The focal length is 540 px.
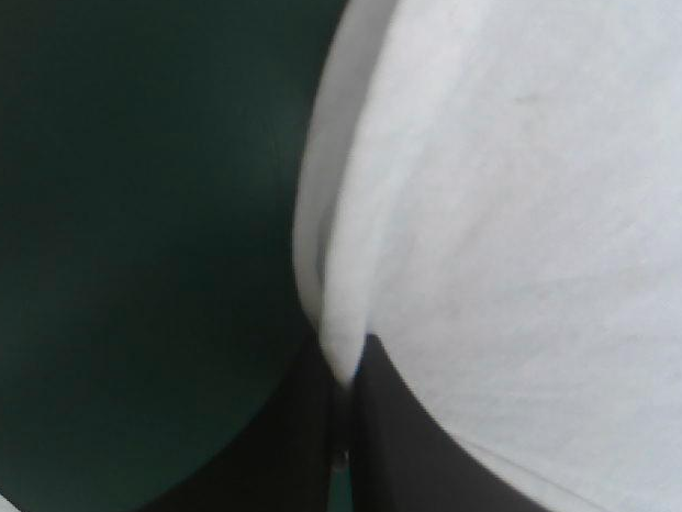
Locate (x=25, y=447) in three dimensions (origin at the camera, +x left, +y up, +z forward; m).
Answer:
(0.079, -0.048, 0.139)

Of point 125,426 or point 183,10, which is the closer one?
point 183,10

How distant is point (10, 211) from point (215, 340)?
0.163 ft

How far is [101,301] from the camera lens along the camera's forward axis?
119 mm

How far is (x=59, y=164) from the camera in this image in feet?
0.350

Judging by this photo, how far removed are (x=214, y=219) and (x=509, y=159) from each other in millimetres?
59

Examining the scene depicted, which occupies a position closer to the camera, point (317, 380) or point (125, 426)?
point (317, 380)

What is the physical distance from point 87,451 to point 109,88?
0.295 feet

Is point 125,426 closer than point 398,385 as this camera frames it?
No

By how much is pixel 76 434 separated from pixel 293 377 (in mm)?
71

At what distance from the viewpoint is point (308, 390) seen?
0.093 metres

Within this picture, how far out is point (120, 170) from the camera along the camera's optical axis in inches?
4.18

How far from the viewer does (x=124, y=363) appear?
0.125 meters

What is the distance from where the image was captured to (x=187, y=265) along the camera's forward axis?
113 mm

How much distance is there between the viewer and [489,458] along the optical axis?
12.7cm

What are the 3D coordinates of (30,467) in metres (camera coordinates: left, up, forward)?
(0.079, -0.054, 0.141)

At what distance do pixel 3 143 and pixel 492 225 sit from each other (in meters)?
0.098

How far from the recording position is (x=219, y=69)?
96 mm

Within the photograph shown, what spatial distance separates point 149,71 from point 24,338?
69 mm

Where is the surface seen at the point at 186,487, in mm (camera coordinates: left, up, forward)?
(18, -27, 66)

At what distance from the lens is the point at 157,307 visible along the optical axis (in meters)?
0.118
